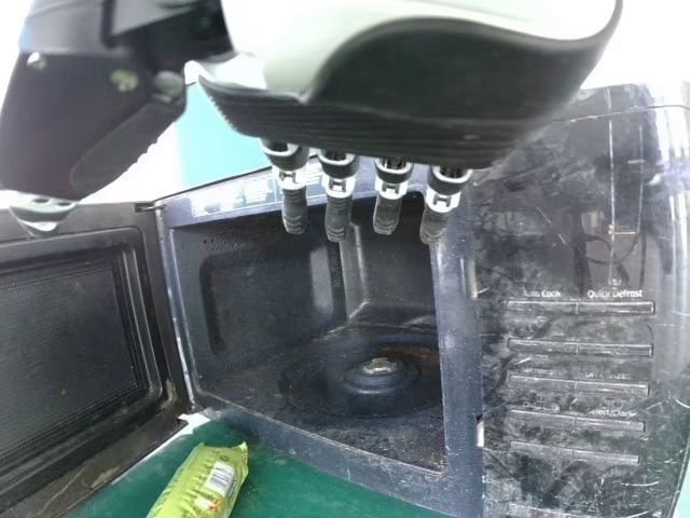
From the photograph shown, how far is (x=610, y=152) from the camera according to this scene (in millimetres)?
134

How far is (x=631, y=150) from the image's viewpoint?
12.8 centimetres

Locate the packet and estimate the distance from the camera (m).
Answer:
(203,482), 0.242 m

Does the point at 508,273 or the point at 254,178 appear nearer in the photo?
the point at 508,273

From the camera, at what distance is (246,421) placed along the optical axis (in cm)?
36.3

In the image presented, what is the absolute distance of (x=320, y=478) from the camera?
30.4 cm

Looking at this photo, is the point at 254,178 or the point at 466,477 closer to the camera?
the point at 466,477

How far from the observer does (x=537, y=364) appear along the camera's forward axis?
0.158 m

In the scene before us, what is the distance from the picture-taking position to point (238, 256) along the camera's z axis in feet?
1.566

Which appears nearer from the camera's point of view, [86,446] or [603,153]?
[603,153]

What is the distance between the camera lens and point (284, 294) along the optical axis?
54.5 cm

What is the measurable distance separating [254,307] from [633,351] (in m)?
0.449

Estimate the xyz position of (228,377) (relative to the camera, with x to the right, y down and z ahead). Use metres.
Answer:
(-0.160, 0.174, 0.443)

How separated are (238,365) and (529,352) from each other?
1.294 feet

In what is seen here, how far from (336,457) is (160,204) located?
0.298 metres

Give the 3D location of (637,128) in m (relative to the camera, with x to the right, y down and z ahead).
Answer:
(0.107, -0.041, 0.126)

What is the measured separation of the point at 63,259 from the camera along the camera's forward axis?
286 mm

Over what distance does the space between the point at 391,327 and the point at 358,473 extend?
317 millimetres
